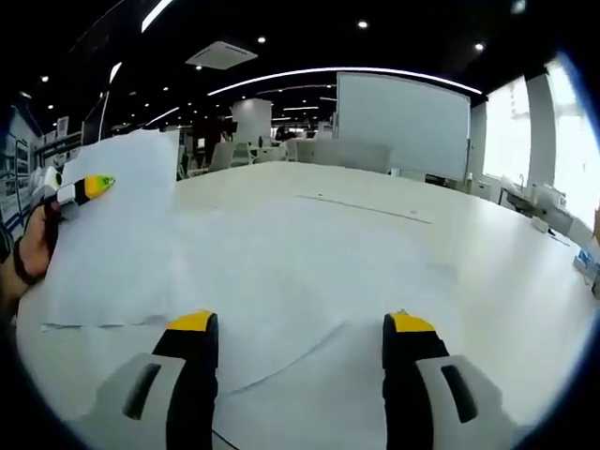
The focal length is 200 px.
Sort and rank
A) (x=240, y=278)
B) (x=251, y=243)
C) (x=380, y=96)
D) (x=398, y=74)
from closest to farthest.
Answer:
(x=240, y=278) < (x=251, y=243) < (x=380, y=96) < (x=398, y=74)

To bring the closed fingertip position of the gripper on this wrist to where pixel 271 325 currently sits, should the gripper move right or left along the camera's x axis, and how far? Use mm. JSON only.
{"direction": "left", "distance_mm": 31}

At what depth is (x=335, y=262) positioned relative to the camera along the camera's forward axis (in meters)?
0.20

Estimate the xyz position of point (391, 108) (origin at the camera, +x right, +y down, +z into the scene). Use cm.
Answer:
(55.6, -73.1, 95.4)

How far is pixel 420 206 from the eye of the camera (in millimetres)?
398

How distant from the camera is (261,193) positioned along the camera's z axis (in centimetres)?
43.2

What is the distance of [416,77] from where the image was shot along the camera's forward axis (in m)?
2.70

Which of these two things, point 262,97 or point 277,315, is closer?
point 277,315

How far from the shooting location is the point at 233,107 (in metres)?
4.41

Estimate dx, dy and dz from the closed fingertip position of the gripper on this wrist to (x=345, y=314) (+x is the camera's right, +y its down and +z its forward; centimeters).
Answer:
(2.2, 0.8, 0.5)

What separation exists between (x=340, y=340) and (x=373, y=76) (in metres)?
1.36

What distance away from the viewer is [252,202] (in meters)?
0.37

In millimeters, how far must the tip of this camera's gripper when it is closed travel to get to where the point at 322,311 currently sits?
11

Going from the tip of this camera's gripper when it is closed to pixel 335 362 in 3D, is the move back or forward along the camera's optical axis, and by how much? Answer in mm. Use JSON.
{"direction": "back", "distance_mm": 32}

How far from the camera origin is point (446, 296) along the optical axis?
5.49 inches

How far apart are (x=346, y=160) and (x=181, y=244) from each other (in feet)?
3.20

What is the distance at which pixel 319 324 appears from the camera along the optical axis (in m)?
0.12

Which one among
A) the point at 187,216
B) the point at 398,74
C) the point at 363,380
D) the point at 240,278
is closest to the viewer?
the point at 363,380

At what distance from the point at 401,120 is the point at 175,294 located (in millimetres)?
1310

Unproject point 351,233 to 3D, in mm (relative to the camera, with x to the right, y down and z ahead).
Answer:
(67, 8, 258)

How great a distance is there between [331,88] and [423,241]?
532.9cm

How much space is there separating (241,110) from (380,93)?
182.05 inches

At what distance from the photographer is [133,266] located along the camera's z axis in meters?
0.16

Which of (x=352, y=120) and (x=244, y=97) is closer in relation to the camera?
(x=352, y=120)

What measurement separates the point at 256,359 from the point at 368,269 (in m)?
0.13

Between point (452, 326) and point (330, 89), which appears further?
point (330, 89)

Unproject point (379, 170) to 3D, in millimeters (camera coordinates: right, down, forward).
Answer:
(407, -298, 936)
